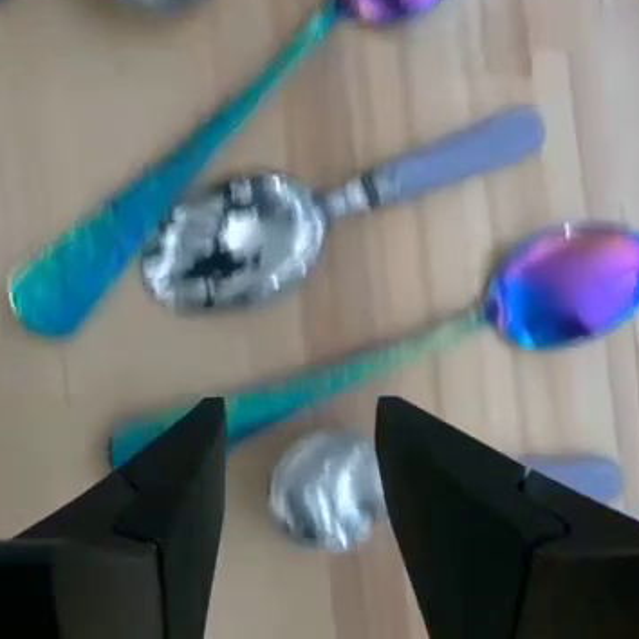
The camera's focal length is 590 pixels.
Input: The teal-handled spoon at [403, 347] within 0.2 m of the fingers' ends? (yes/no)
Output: yes
